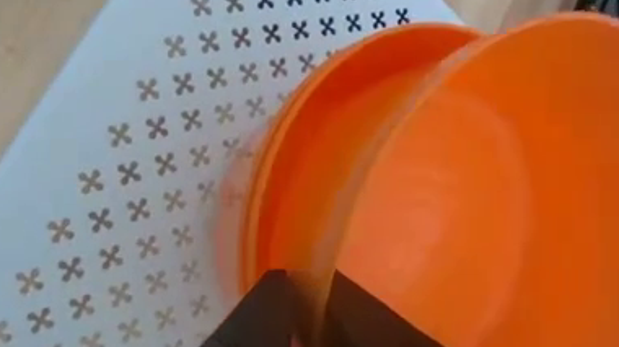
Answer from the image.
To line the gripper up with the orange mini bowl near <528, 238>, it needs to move 0.070 m to the right.
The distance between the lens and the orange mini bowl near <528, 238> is 0.155 m.
